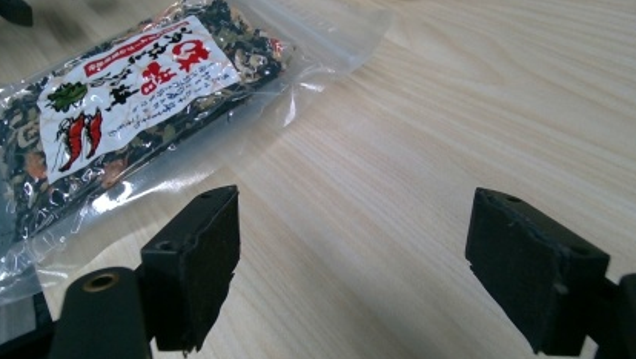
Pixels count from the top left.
**Question:** The packet @ <134, 95> — depth in cm? Roughly is fine. Digits only.
**Answer:** 20

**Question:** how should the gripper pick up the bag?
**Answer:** Grip it gently around the filled part so the thin plastic doesn't tear and the contents aren't crushed.

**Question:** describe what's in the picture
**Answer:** A clear plastic bag of dark, flaky mixed contents with a chilli-pepper label lies on a pale wood-grain surface, with two gripper fingers in the foreground.

**Question:** Estimate the camera's range to the spot at pixel <49, 230>. [cm] Roughly is fine. Digits only.
**Answer:** 17

**Question:** How much distance separates the camera from the spot at pixel <452, 29> in cm? Roughly is fine. Digits only.
**Answer:** 20

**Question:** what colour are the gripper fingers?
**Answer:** black

**Question:** Identify whichever of the spot at pixel <23, 264> and the spot at pixel <394, 256> lies farther from the camera.
**Answer:** spot at pixel <23, 264>

